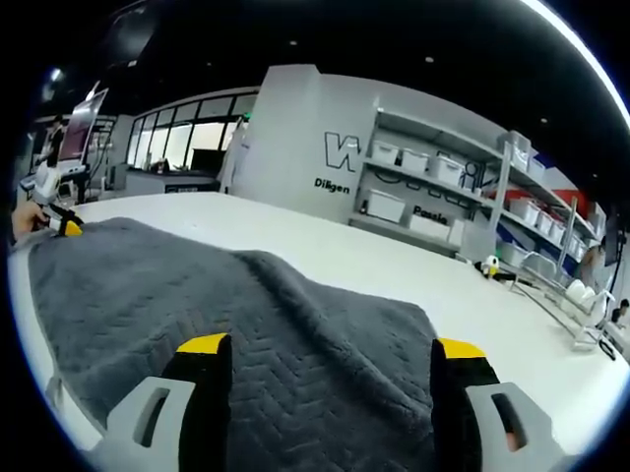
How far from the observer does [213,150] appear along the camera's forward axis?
10.261 feet

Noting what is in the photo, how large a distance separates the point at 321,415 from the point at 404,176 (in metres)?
2.614

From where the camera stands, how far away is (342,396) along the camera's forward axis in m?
0.132

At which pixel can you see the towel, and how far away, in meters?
(236,315), 0.195 meters

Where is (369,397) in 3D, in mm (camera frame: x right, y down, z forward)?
(33, 122, 130)

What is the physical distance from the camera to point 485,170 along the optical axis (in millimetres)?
2028

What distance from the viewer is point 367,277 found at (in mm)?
398

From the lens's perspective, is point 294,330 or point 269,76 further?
point 269,76

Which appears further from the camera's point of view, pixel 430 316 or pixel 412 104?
pixel 412 104

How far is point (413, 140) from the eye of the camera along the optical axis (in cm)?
220.4

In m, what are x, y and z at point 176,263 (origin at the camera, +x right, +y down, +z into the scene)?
(-0.223, 0.026, 0.246)

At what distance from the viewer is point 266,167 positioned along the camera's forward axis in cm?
255.4

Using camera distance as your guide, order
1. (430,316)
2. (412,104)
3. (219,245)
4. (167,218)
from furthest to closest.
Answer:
(412,104) → (167,218) → (219,245) → (430,316)

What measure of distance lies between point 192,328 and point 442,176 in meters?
2.138

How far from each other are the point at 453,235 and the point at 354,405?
2.271 m

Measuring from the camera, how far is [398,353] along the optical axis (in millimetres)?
194

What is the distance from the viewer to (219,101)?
3.013m

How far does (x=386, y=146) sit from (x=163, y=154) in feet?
16.503
